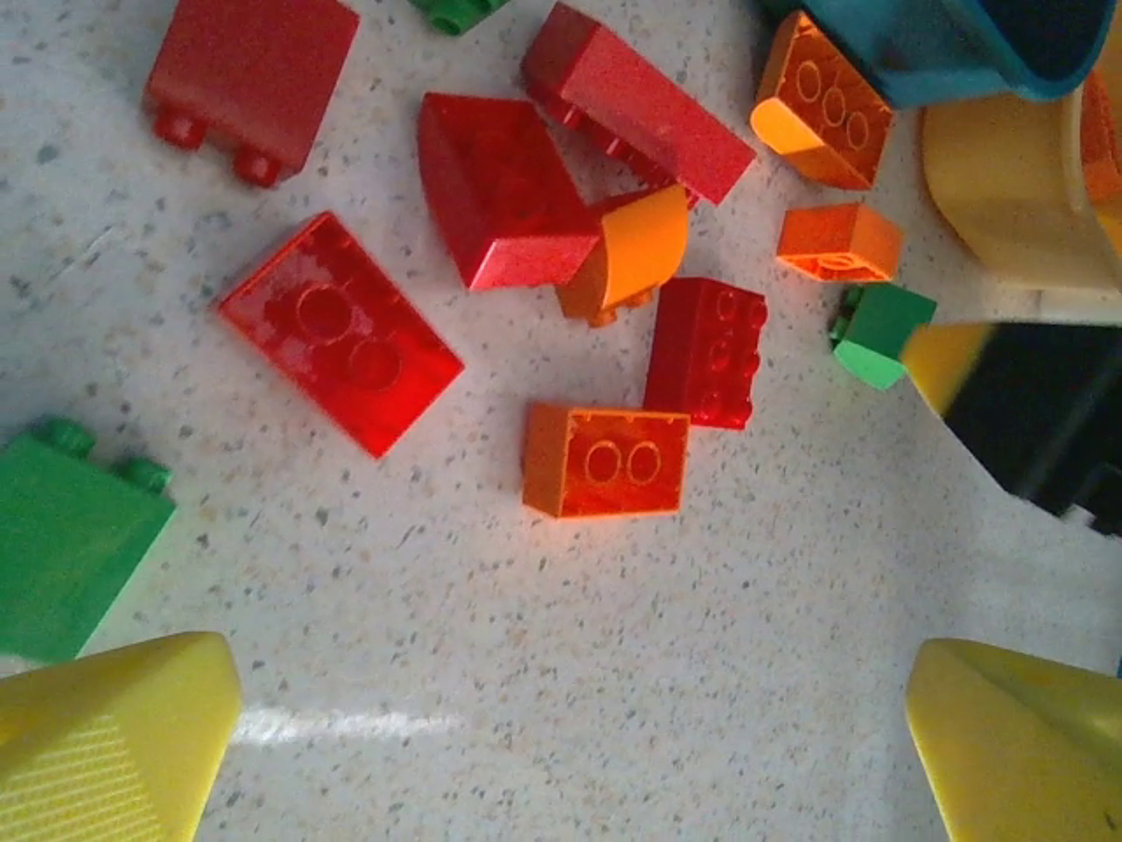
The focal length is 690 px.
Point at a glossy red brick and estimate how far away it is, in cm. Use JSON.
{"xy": [321, 311], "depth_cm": 14.8}
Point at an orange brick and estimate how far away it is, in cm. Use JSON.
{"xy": [844, 244], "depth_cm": 24.0}
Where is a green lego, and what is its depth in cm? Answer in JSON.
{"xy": [79, 525], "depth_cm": 13.2}
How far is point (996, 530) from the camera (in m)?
0.413
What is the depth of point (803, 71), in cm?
22.7
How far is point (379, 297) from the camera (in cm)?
15.4
